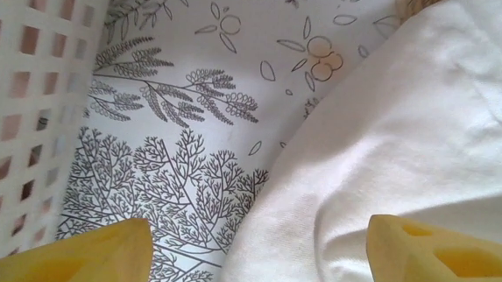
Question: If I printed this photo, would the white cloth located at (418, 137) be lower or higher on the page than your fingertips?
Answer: Higher

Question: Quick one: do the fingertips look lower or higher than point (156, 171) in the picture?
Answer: Lower

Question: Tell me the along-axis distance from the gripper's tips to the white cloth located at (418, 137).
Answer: About 0.047 m

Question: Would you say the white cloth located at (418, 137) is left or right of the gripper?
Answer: Right

